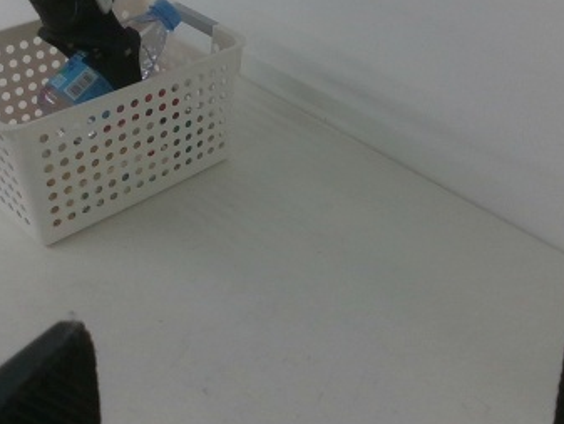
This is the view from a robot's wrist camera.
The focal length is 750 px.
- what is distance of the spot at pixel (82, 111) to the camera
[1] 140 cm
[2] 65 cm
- 2
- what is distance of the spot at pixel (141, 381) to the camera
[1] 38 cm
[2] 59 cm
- 2
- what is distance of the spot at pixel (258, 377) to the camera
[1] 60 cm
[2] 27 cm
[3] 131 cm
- 1
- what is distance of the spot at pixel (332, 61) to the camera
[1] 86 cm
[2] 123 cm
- 1
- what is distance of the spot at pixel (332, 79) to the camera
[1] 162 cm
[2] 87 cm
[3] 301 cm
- 2
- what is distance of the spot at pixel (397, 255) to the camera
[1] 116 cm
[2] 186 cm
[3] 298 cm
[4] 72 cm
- 4
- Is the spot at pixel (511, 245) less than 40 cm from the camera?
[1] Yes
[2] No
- 2
